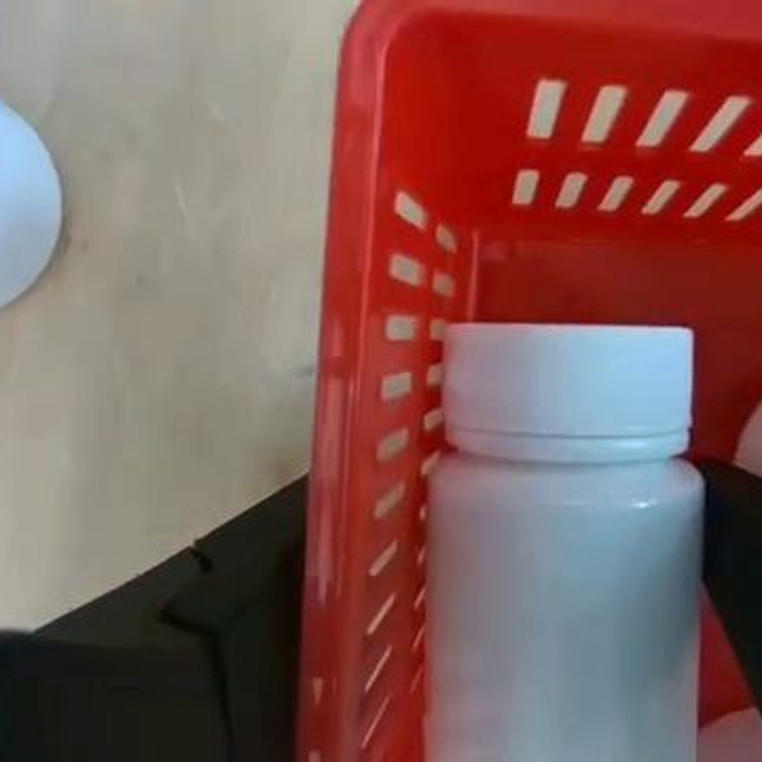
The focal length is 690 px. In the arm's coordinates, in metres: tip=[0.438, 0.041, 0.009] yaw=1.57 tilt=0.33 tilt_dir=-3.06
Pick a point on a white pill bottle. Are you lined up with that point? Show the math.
White pill bottle: at (564, 551)
Where the gripper would land: (541, 491)
Offset right in the picture ≈ 0.001 m
Offset up in the picture ≈ -0.002 m
Picture right, in the arm's axes = (cos(yaw), sin(yaw)) = (cos(1.57), sin(1.57)) = (0.001, 1.000)
Picture up, in the arm's axes = (-sin(yaw), cos(yaw)) = (-1.000, 0.001)
Move = offset right · picture right + offset up · picture up = 0.001 · (0.001, 1.000) + (-0.002) · (-1.000, 0.001) = (0.002, 0.001) m
New position = tip + move = (0.438, 0.041) + (0.002, 0.001) = (0.440, 0.042) m
Distance to move = √(0.002² + 0.001²) = 0.002 m
Lined up (within 0.02 m)? 0.002 < 0.02, so yes
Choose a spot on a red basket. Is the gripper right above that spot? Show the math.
Red basket: at (375, 318)
Where the gripper would land: (541, 491)
Offset right in the picture ≈ -0.020 m
Offset up in the picture ≈ 0.026 m
Picture right, in the arm's axes = (cos(yaw), sin(yaw)) = (cos(1.57), sin(1.57)) = (0.001, 1.000)
Picture up, in the arm's axes = (-sin(yaw), cos(yaw)) = (-1.000, 0.001)
Move = offset right · picture right + offset up · picture up = -0.020 · (0.001, 1.000) + 0.026 · (-1.000, 0.001) = (-0.026, -0.020) m
New position = tip + move = (0.438, 0.041) + (-0.026, -0.020) = (0.412, 0.021) m
Distance to move = √((-0.026)² + (-0.020)²) = 0.033 m
Lined up (within 0.02 m)? 0.033 ≥ 0.02, so no
